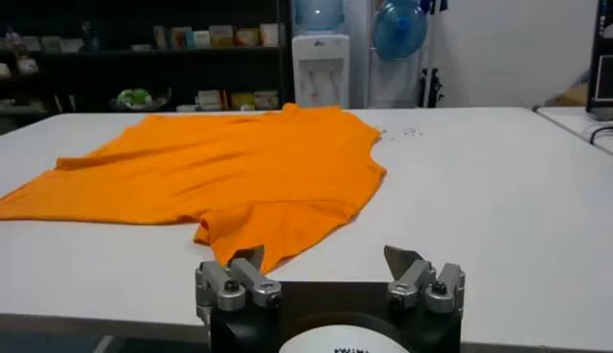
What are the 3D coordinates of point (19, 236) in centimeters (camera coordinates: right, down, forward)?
(-35.0, 7.0, 37.5)

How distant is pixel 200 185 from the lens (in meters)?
0.459

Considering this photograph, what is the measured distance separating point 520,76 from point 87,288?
2.362m

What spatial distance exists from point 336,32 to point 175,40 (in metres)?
1.010

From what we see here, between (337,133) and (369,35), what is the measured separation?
1263 mm

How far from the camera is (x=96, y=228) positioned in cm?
38.0

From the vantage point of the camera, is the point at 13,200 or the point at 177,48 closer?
the point at 13,200

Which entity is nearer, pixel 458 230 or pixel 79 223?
pixel 458 230

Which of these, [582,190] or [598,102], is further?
[598,102]

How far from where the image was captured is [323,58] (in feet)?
5.325

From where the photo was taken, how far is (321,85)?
1.717 metres

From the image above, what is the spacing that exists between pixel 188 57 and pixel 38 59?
985 millimetres

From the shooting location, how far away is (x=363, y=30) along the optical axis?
6.148 ft

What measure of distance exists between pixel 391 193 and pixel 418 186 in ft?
0.141

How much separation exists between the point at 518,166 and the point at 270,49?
1.514 metres

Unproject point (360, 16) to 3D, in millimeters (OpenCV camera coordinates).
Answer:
(300, -952, 1849)

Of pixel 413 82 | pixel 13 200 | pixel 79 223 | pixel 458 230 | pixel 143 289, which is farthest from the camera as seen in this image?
pixel 413 82

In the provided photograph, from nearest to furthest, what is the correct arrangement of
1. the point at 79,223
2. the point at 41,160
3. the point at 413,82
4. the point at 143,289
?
the point at 143,289 → the point at 79,223 → the point at 41,160 → the point at 413,82

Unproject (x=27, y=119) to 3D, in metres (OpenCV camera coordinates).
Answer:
(-1.952, -0.402, 2.148)

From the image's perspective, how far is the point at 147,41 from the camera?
2.025 m

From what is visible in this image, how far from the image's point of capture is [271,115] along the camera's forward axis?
73.0 centimetres

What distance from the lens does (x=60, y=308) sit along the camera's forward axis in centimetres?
27.6

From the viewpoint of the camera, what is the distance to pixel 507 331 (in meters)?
0.238
